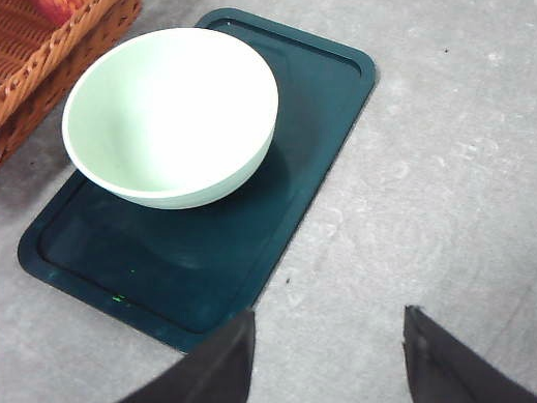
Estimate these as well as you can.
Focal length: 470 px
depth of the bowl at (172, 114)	13.5 in
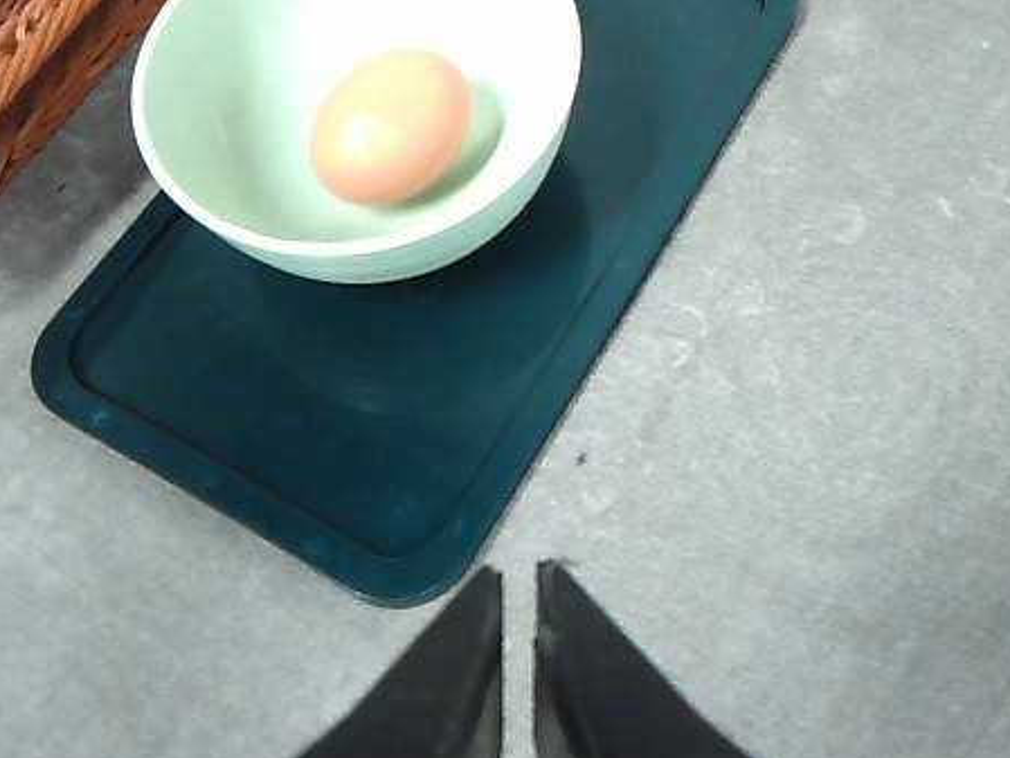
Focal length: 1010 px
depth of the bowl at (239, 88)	13.0 in
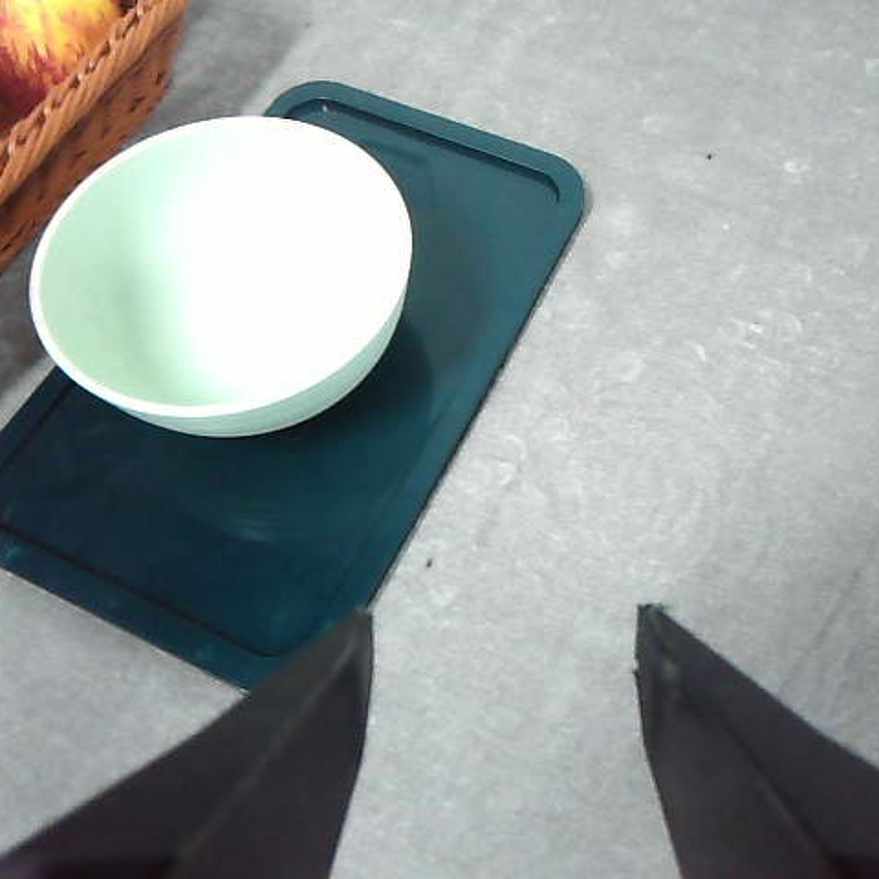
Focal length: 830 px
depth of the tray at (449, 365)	13.6 in
